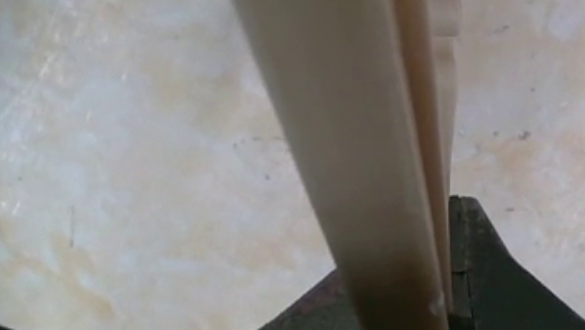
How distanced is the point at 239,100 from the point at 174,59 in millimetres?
36

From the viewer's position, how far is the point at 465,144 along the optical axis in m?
0.35

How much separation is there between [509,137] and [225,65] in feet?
0.46

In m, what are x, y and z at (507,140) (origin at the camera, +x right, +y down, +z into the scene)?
(0.105, -0.011, 0.343)

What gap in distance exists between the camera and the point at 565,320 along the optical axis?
8.2cm

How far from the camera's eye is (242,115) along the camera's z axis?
360mm

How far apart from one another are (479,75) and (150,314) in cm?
19.9

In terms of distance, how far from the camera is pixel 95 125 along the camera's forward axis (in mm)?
371

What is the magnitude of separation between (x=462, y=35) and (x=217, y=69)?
0.12m

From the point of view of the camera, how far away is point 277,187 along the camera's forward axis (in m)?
0.36

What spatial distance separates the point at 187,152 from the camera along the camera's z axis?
0.37m

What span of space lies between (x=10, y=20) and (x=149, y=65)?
66 mm

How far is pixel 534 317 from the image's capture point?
0.08m

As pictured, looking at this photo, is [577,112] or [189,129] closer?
[577,112]

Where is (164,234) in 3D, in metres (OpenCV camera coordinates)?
(-0.059, 0.033, 0.376)

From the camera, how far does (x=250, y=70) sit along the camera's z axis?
355 millimetres

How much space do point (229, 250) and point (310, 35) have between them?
33.4 centimetres

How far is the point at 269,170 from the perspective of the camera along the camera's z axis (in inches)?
14.30

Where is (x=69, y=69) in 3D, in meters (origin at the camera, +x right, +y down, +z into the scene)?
(-0.102, -0.046, 0.367)
